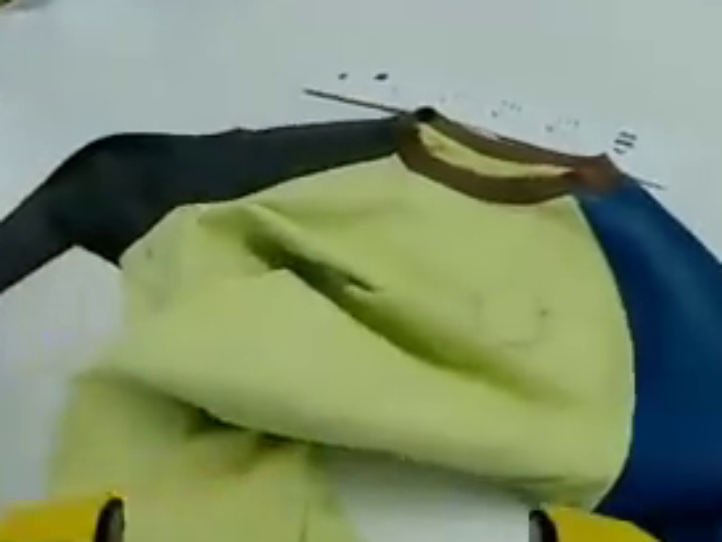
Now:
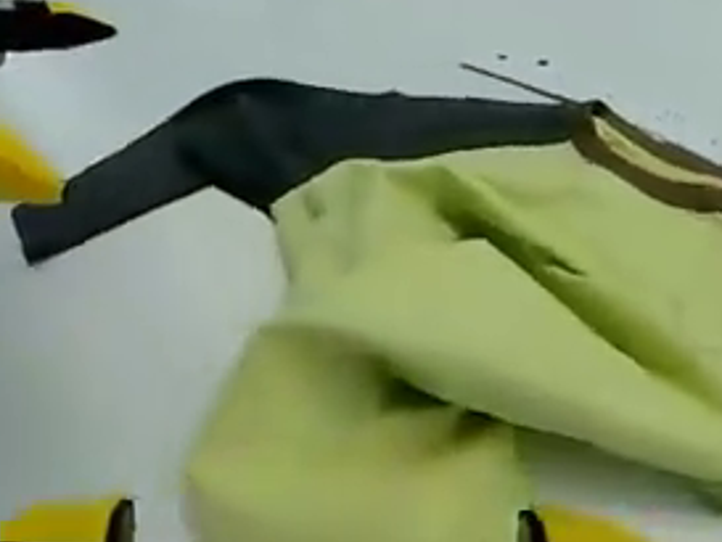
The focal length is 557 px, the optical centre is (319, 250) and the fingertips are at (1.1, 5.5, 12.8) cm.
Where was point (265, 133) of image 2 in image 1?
[118, 187]
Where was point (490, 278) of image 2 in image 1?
[287, 306]
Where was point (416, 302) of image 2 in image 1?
[213, 338]
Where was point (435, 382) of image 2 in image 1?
[226, 410]
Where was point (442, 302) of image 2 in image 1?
[238, 335]
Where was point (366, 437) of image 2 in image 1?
[175, 463]
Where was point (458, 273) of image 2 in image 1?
[258, 305]
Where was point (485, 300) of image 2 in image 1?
[278, 327]
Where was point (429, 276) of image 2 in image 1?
[230, 311]
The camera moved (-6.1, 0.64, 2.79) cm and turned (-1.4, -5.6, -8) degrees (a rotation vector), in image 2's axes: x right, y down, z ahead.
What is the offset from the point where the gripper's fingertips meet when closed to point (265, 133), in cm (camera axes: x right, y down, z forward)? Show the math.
Same point in image 1: (118, 187)
Lens distortion: too large to triangulate
Estimated depth ≈ 35.8 cm
Right of the camera ≈ -3.5 cm
Down from the camera ≈ -7.7 cm
From the fingertips = (right, down, depth) - fingertips = (-3.5, -7.7, 35.8) - (1.1, 5.5, 12.8) = (-4.6, -13.2, 23.0) cm
Between the fingers? no
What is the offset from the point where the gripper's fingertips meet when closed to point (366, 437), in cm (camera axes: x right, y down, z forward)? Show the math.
Same point in image 1: (175, 463)
Lens distortion: too large to triangulate
Estimated depth ≈ 17.9 cm
Right of the camera ≈ 1.6 cm
Down from the camera ≈ 6.3 cm
From the fingertips = (right, down, depth) - fingertips = (1.6, 6.3, 17.9) - (1.1, 5.5, 12.8) = (0.5, 0.8, 5.1) cm
Between the fingers? no
